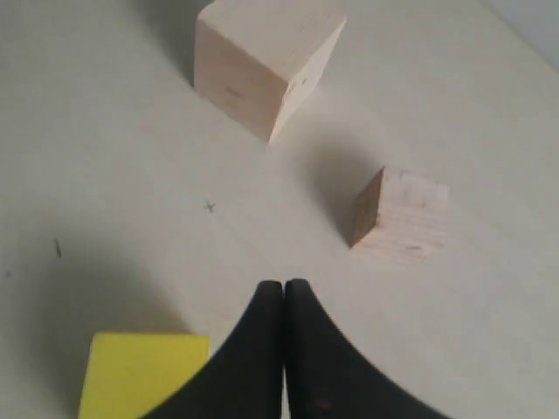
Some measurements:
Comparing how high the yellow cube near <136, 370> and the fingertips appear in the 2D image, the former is lower.
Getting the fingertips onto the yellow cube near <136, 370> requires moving 7.2 centimetres left, 8.8 centimetres down and 7.5 centimetres forward.
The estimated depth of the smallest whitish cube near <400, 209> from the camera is 30.3 centimetres.
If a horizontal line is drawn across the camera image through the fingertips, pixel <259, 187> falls above it.
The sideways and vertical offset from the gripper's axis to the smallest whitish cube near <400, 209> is 8.7 centimetres right and 4.3 centimetres down.
